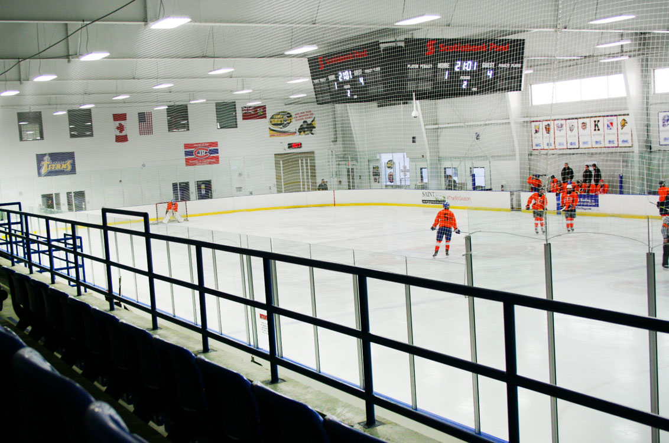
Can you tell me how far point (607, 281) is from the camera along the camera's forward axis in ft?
39.4

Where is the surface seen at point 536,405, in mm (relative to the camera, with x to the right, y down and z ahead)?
(2239, 2037, 6590)

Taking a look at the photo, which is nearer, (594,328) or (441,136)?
(594,328)

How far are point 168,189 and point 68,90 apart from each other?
280 inches

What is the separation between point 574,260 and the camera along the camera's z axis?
47.1 ft

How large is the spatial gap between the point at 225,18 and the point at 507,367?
13406 millimetres

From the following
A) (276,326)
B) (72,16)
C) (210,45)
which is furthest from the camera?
(210,45)

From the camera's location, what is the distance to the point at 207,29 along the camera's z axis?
1844 cm

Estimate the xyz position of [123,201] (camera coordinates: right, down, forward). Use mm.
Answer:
(-10462, -1012, 29578)

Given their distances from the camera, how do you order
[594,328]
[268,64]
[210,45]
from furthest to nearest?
[268,64] > [210,45] > [594,328]

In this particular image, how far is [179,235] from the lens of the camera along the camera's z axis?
10523 millimetres

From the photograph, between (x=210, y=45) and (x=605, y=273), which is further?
(x=210, y=45)

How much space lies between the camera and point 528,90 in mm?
25188

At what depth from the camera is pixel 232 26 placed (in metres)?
18.3

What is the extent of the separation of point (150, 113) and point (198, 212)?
611 centimetres

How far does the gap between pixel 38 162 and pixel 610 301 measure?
26971 mm

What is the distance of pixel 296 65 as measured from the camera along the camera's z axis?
24.4 meters

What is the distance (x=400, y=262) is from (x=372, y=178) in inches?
976

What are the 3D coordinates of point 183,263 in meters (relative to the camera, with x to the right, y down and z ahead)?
(-2.64, 0.73, 10.41)

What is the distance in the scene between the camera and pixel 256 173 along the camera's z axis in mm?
33094

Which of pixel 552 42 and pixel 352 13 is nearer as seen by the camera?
pixel 352 13

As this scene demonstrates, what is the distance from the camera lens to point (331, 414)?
3436mm

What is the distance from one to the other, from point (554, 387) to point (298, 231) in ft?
67.6
